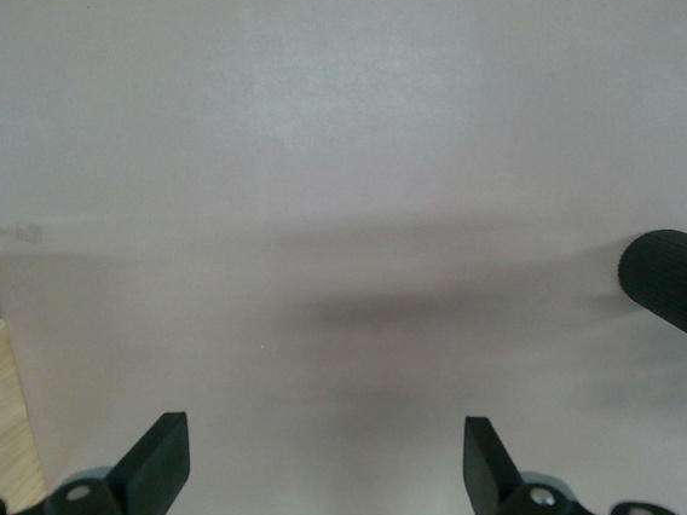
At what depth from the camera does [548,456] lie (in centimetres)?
59.9

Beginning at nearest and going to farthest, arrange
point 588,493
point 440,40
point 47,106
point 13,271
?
point 440,40 → point 47,106 → point 13,271 → point 588,493

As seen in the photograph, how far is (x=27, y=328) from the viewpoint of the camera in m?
0.584

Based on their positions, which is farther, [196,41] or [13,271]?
[13,271]

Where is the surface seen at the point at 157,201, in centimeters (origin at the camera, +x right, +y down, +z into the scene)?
(-21.1, -6.4, 54.0)

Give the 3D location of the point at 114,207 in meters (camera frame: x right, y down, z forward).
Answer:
(-0.263, -0.058, 0.544)

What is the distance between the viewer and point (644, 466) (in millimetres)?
597

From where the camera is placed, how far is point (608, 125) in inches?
19.72

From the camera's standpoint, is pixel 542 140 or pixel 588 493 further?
pixel 588 493

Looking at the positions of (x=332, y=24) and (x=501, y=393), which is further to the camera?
(x=501, y=393)

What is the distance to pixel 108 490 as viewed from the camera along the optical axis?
0.359ft

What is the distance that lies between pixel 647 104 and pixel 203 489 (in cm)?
71.8

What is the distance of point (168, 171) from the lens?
0.532m

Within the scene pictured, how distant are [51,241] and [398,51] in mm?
452

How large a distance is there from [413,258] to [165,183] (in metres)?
0.295

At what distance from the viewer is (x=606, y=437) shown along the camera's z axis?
1.933 feet

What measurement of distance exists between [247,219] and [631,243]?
44.6cm

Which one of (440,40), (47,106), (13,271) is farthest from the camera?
(13,271)

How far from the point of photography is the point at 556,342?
562 mm

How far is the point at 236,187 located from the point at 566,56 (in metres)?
0.387

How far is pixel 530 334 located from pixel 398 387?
6.86 inches

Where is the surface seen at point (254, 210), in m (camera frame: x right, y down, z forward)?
(-0.101, -0.053, 0.538)

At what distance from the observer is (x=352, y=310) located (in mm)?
562
